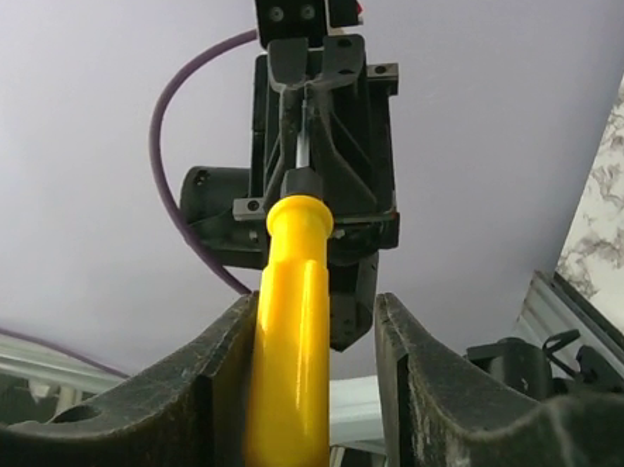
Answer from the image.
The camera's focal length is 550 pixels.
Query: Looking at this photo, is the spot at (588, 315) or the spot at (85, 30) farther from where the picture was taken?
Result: spot at (85, 30)
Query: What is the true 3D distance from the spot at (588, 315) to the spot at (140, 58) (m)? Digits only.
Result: 0.61
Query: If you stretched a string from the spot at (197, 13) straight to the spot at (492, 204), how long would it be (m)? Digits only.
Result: 0.45
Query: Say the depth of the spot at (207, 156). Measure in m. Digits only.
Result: 0.73
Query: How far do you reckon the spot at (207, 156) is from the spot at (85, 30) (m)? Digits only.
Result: 0.21
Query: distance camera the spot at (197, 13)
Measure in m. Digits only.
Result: 0.68
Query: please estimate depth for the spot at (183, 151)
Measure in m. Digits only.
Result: 0.73
